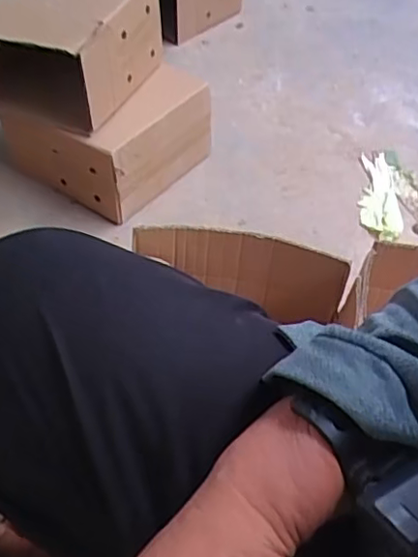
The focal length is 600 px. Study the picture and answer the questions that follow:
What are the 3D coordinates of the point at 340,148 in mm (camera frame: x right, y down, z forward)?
(274, -272, 1274)

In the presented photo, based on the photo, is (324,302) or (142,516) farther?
(324,302)

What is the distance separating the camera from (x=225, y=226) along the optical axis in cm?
111.9

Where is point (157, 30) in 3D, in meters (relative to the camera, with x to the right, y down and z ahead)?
(-0.092, -0.438, 1.071)

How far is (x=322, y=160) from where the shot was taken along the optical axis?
4.081 feet

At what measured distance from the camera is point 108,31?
0.891m

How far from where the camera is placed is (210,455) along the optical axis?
1.029 ft

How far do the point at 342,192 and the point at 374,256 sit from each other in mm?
526

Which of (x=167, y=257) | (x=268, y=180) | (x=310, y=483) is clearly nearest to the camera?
(x=310, y=483)

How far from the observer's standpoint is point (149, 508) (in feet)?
1.023

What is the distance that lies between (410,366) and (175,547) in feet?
0.433

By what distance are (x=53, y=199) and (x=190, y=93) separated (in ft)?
1.041

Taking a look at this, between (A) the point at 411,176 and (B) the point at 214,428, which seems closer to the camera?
(B) the point at 214,428

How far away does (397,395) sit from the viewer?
0.899ft

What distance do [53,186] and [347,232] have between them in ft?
1.746

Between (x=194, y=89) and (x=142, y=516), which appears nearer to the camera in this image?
(x=142, y=516)

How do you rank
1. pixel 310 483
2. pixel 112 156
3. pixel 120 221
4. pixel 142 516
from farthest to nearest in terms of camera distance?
pixel 120 221 > pixel 112 156 > pixel 142 516 > pixel 310 483

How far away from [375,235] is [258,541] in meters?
0.878

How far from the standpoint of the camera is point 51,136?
1.005m

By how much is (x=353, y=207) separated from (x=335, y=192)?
0.055m

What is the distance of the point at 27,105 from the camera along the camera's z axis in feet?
3.223

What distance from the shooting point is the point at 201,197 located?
1.121 metres

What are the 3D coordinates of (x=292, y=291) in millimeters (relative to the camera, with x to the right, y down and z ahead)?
(99, 15, 719)
